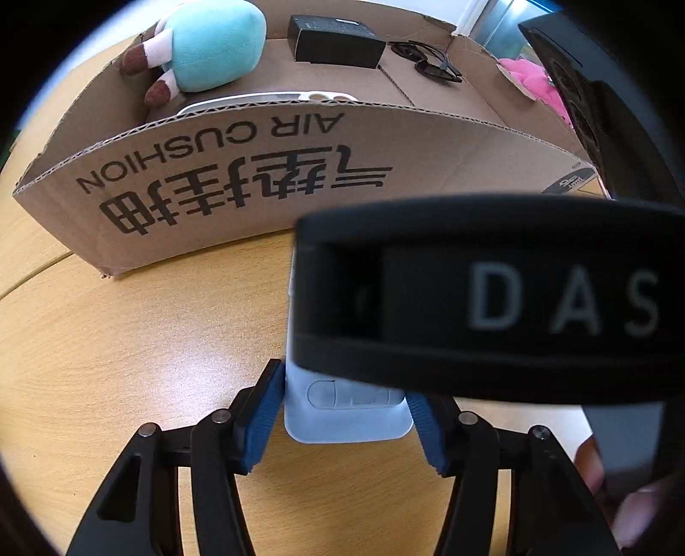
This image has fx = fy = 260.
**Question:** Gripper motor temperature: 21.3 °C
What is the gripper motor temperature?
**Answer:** The gripper motor temperature is 21.3 °C.

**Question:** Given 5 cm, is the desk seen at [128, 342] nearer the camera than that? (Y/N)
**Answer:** N

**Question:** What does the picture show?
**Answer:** A gripper with blue pads reaches around a pale object on a wooden table, with a cardboard box of items behind it and a black object marked "DAS" in front.

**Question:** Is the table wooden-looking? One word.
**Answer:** Yes

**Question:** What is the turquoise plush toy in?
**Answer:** The turquoise plush toy is in the cardboard box.

